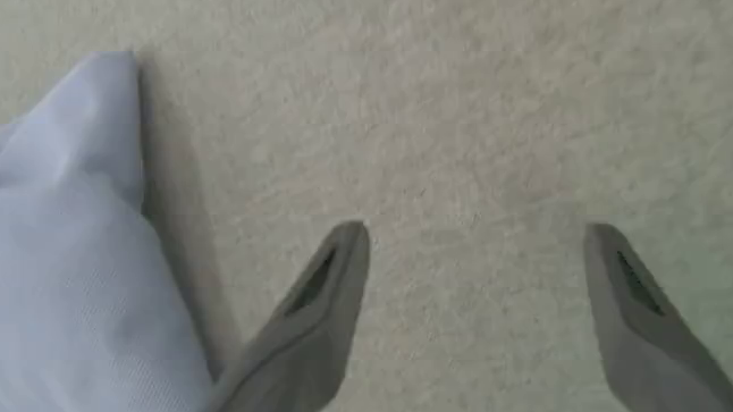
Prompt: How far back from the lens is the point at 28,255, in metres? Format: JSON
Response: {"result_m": 0.18}

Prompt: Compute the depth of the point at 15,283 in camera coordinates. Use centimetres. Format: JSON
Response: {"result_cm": 19}

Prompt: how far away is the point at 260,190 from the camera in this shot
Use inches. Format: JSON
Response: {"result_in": 7}

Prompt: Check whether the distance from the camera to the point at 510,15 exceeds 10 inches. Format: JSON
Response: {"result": false}

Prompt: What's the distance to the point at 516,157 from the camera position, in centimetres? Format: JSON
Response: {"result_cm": 12}

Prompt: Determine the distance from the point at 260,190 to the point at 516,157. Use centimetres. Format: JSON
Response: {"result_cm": 8}

